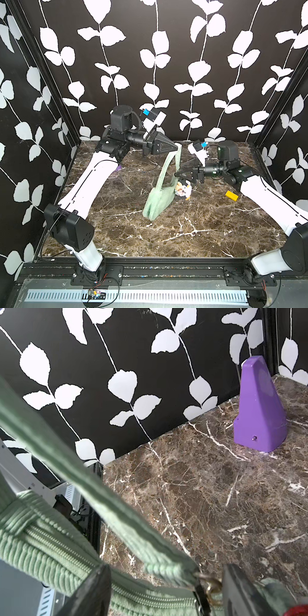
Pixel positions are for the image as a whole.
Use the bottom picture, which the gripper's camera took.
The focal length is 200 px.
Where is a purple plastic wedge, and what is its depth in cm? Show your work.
Position in the image: (259, 410)
Edges: (239, 400), (283, 407)
Size in pixels = sqrt((283 - 239)^2 + (407 - 400)^2) = 45 px
True size ≈ 10.3 cm
Depth = focal length * true size / size in pixels = 200 * 10.3 / 45 = 45.8 cm
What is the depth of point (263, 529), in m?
0.375
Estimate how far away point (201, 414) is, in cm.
71.9
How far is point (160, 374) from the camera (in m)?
0.663
